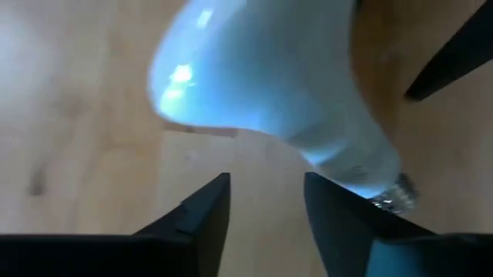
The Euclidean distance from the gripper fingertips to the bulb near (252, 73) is 2 in.
